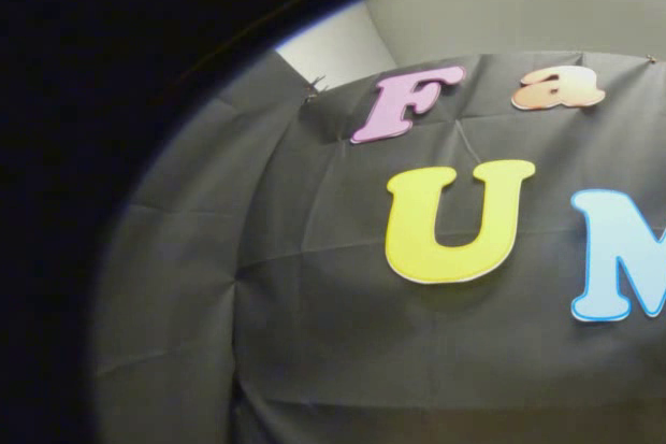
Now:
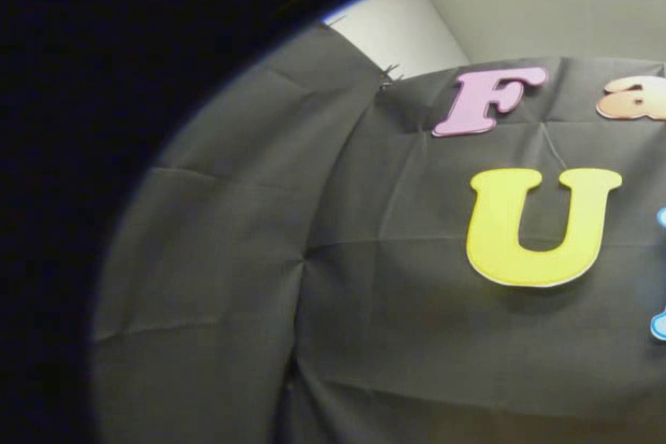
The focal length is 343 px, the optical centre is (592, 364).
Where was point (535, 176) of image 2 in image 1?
[449, 173]
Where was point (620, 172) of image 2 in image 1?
[533, 161]
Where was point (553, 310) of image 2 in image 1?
[476, 303]
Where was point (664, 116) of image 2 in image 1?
[579, 103]
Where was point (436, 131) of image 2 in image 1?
[355, 138]
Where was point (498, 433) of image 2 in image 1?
[437, 432]
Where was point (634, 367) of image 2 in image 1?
[560, 351]
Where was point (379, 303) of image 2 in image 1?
[310, 315]
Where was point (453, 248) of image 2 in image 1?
[374, 253]
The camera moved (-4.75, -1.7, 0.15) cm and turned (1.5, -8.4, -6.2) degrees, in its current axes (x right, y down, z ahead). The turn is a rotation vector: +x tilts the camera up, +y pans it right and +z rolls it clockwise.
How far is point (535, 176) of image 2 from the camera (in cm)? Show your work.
In image 1: (449, 173)
Lens distortion: too large to triangulate
Depth ≈ 65.7 cm
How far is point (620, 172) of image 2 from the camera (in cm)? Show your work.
In image 1: (533, 161)
Lens distortion: too large to triangulate
Depth ≈ 65.4 cm
